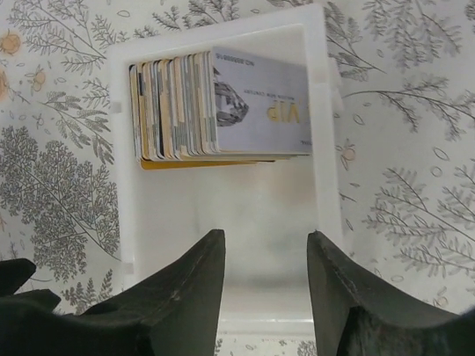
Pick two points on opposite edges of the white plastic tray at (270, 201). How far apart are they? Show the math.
Physical size ≈ 17.9 cm
Opposite edges: (215, 25), (238, 332)
Apparent size = √((238 - 215)² + (332 - 25)²) = 308 px
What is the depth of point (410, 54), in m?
0.240
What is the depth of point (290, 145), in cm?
22.7
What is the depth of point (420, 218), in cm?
24.1
